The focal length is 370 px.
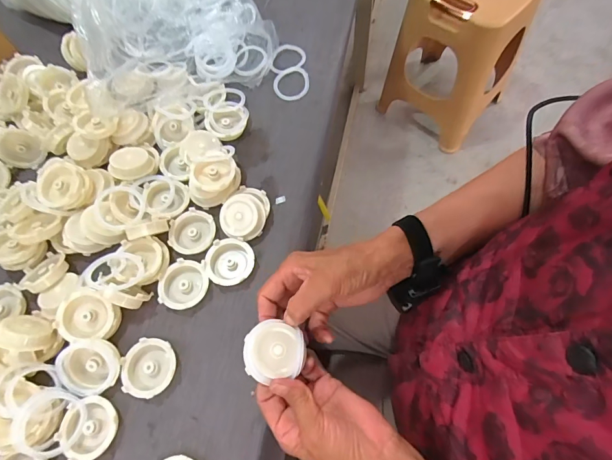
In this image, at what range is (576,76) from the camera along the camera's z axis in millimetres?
1368

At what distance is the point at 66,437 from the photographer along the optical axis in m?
0.377

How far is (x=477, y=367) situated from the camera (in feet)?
0.874

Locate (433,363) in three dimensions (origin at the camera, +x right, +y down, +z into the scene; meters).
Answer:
(0.107, 0.112, 0.308)

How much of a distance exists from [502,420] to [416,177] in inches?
44.00

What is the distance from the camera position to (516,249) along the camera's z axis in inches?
11.14

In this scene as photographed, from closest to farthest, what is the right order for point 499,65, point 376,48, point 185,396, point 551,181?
point 551,181 < point 185,396 < point 499,65 < point 376,48

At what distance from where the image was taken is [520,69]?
4.797ft

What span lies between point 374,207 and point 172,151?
0.839m

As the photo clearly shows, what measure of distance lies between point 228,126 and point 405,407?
43.3 cm

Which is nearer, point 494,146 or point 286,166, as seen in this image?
point 286,166

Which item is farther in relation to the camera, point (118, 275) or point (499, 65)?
point (499, 65)

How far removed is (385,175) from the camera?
1.280 m

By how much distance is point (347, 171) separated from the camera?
4.180 ft

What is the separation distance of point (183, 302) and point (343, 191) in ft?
2.925

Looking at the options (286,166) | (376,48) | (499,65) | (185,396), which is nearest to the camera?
(185,396)

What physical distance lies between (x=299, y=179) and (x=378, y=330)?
9.36 inches

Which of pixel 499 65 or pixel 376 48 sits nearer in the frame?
pixel 499 65

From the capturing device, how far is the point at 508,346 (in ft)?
0.777

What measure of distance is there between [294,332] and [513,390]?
180mm

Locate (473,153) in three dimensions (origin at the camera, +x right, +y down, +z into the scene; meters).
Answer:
(0.595, -0.270, 1.306)

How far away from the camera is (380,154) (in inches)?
51.63

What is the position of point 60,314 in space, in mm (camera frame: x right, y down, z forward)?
(-270, 93, 404)
